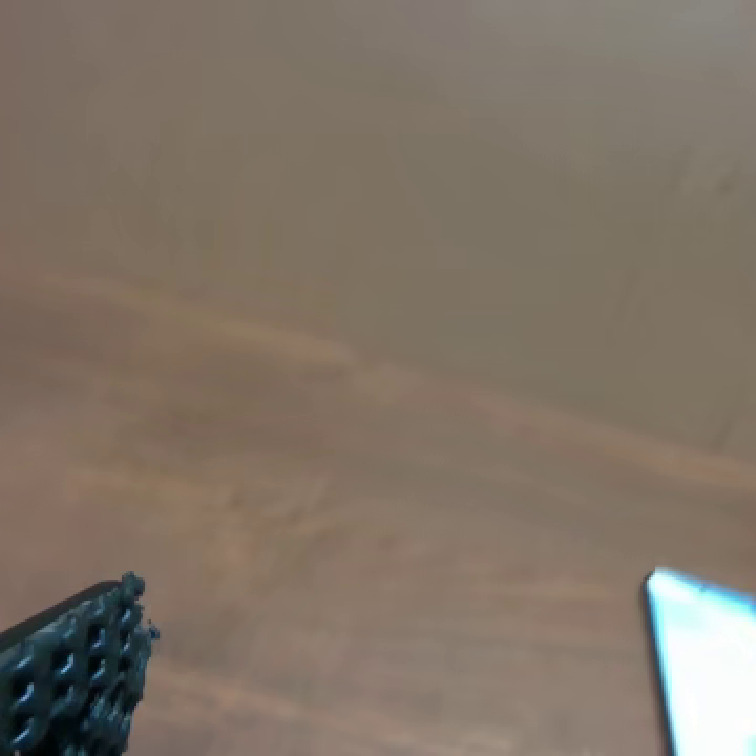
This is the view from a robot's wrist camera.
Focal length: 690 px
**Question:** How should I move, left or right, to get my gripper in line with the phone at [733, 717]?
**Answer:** Right, I think.

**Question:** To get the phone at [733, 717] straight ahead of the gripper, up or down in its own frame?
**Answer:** It's down in the gripper's frame.

